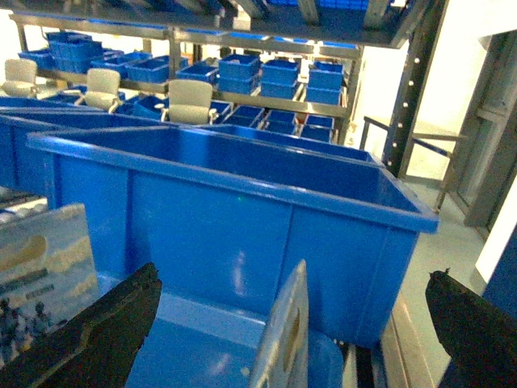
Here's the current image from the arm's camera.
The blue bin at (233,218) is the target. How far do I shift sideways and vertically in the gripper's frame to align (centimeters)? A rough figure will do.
It's 5 cm left and 12 cm down in the gripper's frame.
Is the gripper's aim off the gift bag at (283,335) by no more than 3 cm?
No
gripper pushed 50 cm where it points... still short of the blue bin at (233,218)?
No
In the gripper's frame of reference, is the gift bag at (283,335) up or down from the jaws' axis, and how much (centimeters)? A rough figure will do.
The up/down offset of the gift bag at (283,335) from the tool axis, in the gripper frame, is 8 cm down.
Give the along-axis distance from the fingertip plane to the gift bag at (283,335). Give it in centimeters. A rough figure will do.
3 cm more.
